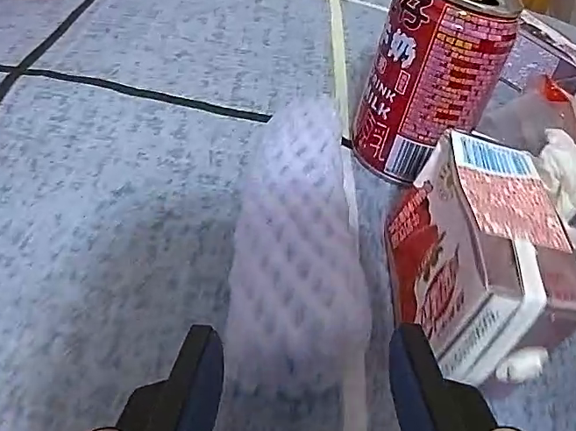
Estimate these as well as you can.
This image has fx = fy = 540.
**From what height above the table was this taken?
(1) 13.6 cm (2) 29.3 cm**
(1) 13.6 cm

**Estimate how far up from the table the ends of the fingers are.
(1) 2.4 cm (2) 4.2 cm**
(1) 2.4 cm

